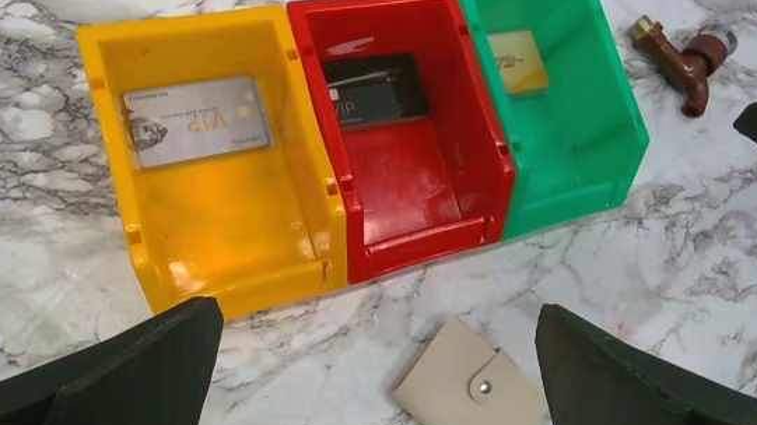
axial distance tip to the black card @ (375, 87) (m): 0.282
the yellow tray @ (210, 257) forward distance from tips along the tool axis (m): 0.154
the yellow tray @ (210, 257) lateral offset from jaws (m; count right as positive): -0.120
